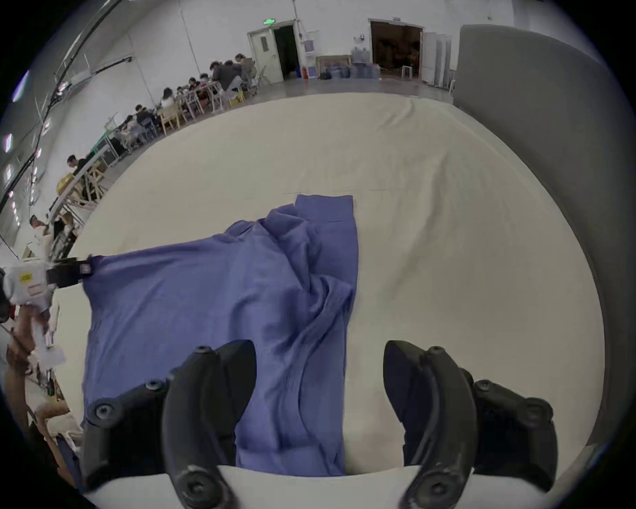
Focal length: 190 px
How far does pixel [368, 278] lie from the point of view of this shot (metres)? 0.210 metres
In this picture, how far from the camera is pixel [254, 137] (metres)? 0.485 metres
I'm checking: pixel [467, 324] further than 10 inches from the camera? no
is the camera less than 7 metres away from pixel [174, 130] yes
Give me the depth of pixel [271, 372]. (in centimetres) 16.4 centimetres
